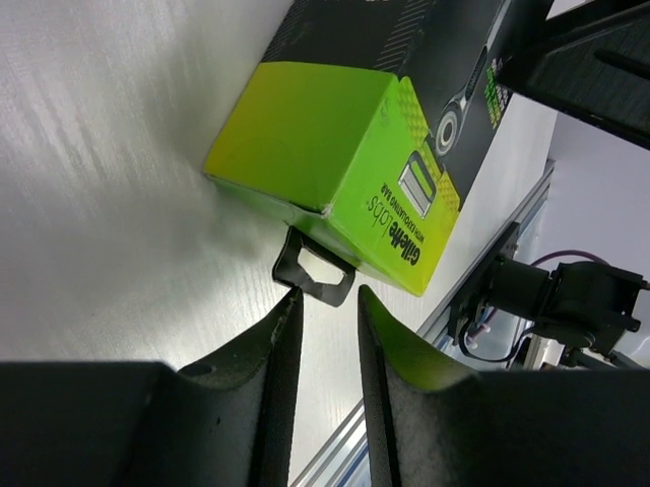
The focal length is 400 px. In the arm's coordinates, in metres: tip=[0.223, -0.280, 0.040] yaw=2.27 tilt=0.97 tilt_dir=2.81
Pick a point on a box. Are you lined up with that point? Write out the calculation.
Box: at (358, 134)
Going straight down, the gripper lands at: (261, 267)
Gap right in the picture ≈ -0.008 m, after correcting for the viewing angle (in raw pixels, the point is right of the landing spot)
Gap up in the picture ≈ 0.062 m
Picture right, in the arm's axes = (cos(yaw), sin(yaw)) = (cos(2.27), sin(2.27)) = (-0.644, 0.765)
Picture up, in the arm's axes = (-sin(yaw), cos(yaw)) = (-0.765, -0.644)
Move = gap right × picture right + gap up × picture up = -0.008 × (-0.644, 0.765) + 0.062 × (-0.765, -0.644) = (-0.042, -0.046) m
New position = tip + move = (0.223, -0.280) + (-0.042, -0.046) = (0.181, -0.326) m
Distance to move = √((-0.042)² + (-0.046)²) = 0.062 m
Lined up (within 0.02 m)? 0.062 ≥ 0.02, so no
